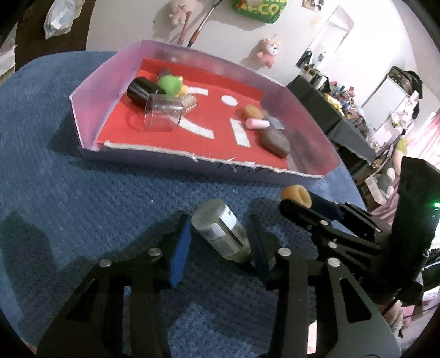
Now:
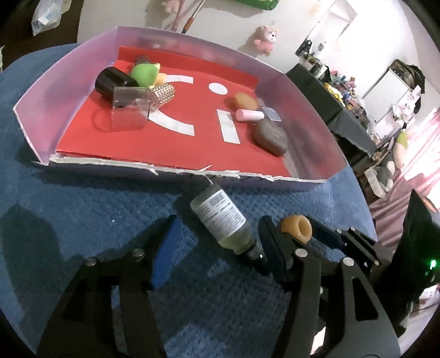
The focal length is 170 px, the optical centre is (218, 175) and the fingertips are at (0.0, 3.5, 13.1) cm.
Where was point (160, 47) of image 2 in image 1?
[177, 61]
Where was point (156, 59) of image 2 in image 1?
[176, 72]
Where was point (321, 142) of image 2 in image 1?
[318, 146]
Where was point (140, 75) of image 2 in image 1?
[167, 86]
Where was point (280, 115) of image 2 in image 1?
[283, 124]
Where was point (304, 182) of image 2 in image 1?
[303, 176]
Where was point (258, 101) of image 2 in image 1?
[264, 112]
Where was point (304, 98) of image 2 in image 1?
[303, 108]
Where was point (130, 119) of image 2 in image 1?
[162, 122]
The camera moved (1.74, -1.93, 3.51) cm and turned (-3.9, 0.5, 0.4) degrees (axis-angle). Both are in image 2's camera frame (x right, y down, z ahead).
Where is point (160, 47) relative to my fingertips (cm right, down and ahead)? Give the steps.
Same point in image 1: (177, 61)
Lens distortion: too large to triangulate
Depth by eye ≈ 19.8 cm
Right of the camera ≈ -9.1 cm
Down from the camera ≈ -20.0 cm
Offset = (right, down, depth) - fingertips = (-9.1, -20.0, 19.8) - (0.0, 3.5, 13.1) = (-9.1, -23.5, 6.7) cm
Between the fingers? no
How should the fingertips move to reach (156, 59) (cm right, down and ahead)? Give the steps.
Same point in image 1: (176, 72)
Lens distortion: too large to triangulate
Depth by eye ≈ 21.1 cm
Right of the camera ≈ -9.9 cm
Down from the camera ≈ -18.5 cm
Offset = (right, down, depth) - fingertips = (-9.9, -18.5, 21.1) - (0.0, 3.5, 13.1) = (-9.9, -22.0, 8.0) cm
Between the fingers? no
